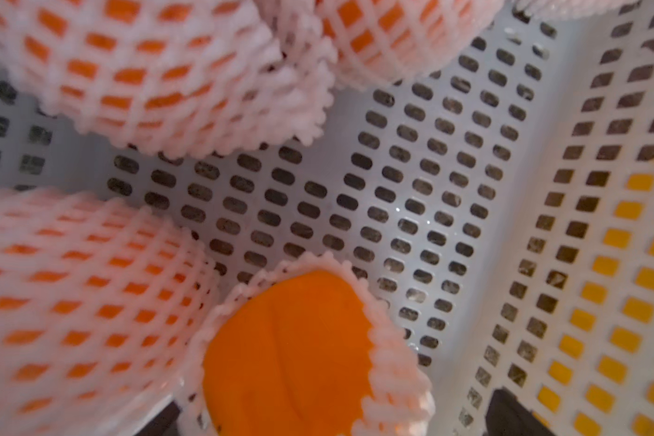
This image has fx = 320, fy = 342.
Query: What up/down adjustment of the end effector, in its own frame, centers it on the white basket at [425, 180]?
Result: Up by 1.5 inches.
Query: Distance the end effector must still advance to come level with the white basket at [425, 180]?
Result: 3.3 inches.
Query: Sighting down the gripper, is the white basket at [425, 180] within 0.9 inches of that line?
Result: No.
